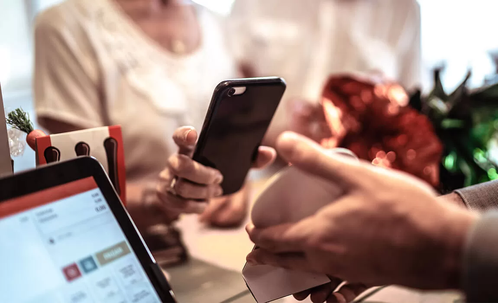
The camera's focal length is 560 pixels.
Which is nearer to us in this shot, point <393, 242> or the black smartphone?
point <393, 242>
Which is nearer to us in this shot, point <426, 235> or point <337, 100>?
point <426, 235>
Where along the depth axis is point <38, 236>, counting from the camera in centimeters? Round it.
48
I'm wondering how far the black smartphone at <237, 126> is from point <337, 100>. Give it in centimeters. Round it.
33
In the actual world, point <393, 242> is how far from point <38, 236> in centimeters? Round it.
29
